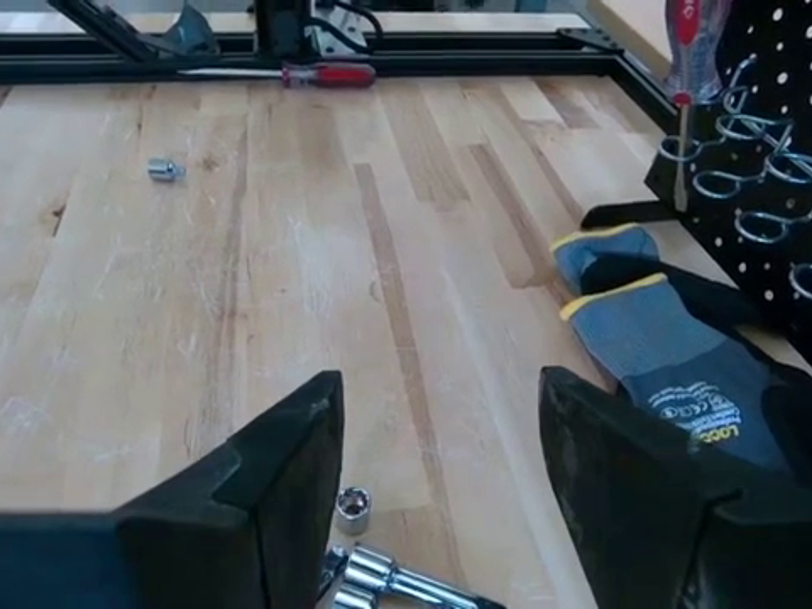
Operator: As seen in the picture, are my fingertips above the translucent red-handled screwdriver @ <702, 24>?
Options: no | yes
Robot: no
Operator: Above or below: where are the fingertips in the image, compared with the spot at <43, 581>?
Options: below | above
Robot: above
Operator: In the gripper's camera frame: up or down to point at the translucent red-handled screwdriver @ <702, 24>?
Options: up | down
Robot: up
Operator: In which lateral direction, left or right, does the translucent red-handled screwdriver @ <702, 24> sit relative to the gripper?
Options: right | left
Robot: right
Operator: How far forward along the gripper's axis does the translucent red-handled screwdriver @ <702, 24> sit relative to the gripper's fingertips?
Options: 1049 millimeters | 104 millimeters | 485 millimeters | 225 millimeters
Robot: 225 millimeters
